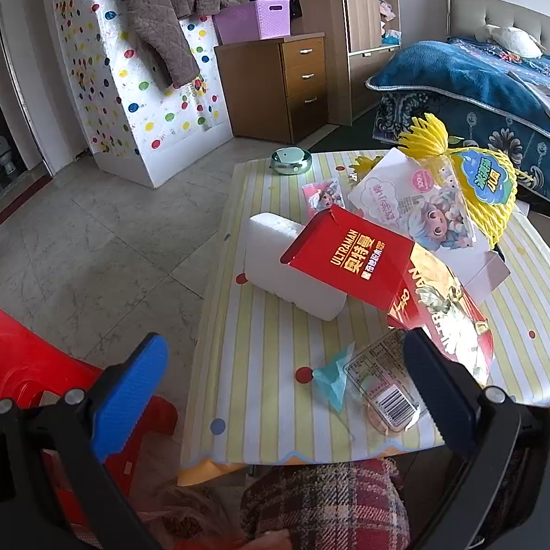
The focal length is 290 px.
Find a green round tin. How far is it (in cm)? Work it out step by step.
Location: (291, 159)
Endpoints: (270, 160), (311, 160)
Size in pixels = 311 - 270 = 41 px
Real size ~ 6.6 cm
Depth = focal length * real size / size in pixels = 290 * 6.6 / 41 = 46.7 cm
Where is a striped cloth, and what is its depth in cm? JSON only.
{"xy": [267, 343], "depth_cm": 25.4}
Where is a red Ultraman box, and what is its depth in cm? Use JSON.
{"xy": [361, 263], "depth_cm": 21.6}
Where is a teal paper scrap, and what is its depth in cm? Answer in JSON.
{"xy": [333, 376], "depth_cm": 21.6}
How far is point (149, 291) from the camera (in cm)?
89.7
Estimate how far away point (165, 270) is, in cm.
95.8
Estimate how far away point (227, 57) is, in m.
1.279
